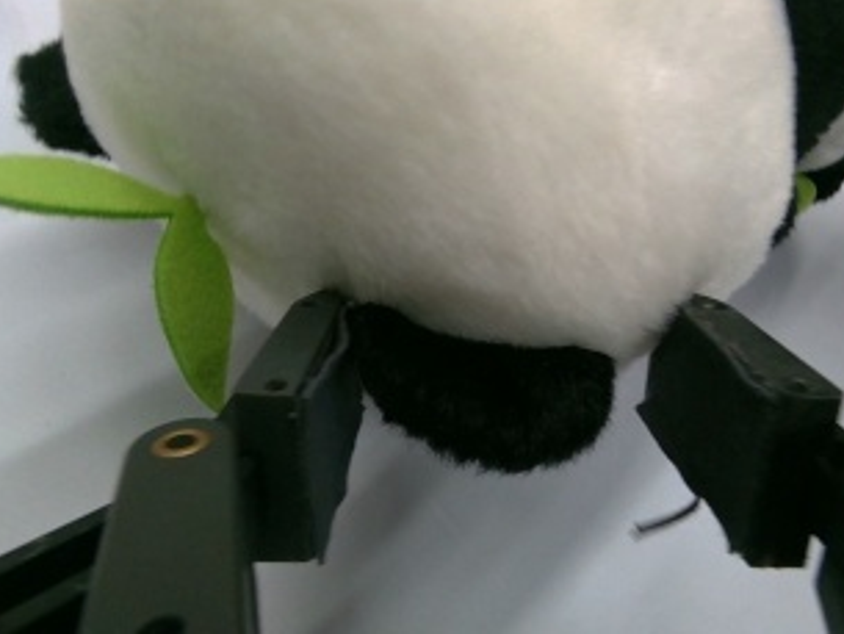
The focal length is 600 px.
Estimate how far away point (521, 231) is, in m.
0.091
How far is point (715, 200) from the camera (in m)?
0.099
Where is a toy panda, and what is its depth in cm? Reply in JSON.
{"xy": [496, 148], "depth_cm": 8.7}
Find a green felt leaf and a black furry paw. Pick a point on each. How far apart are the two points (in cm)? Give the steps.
Green felt leaf: pixel (195, 289), depth ≈ 9.5 cm
Black furry paw: pixel (505, 405), depth ≈ 9.6 cm
Difference across the image ≈ 5.3 cm
Depth difference = 9.6 - 9.5 = 0.1 cm
Distance = √(difference across the image² + depth difference²) = √(5.3² + 0.1²) = 5.3 cm
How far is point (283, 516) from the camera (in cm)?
7.1
